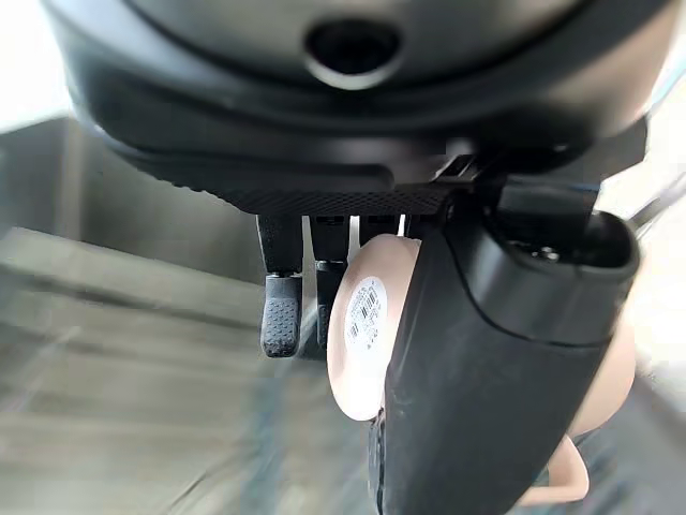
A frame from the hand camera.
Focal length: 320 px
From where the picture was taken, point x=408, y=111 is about 48 millimetres away.
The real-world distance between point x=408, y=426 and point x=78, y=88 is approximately 86 millimetres.
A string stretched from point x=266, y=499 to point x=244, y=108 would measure 154 millimetres.
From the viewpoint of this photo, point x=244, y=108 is 47 millimetres away.
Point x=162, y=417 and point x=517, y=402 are 155 millimetres apart.
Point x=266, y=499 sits 139 millimetres from the camera.
